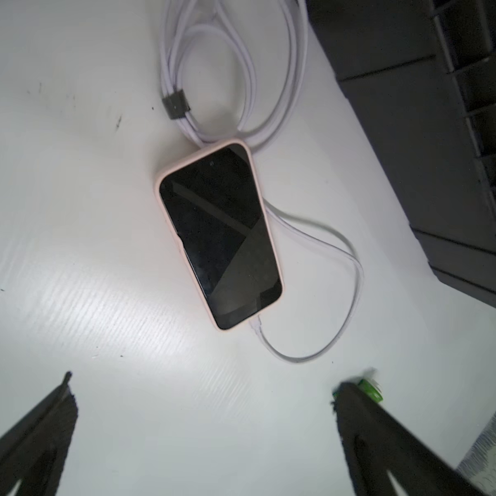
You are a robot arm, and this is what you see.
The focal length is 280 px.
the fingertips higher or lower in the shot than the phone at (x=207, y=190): lower
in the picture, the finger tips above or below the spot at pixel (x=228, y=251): below
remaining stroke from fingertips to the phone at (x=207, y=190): 137 millimeters
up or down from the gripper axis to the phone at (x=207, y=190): up
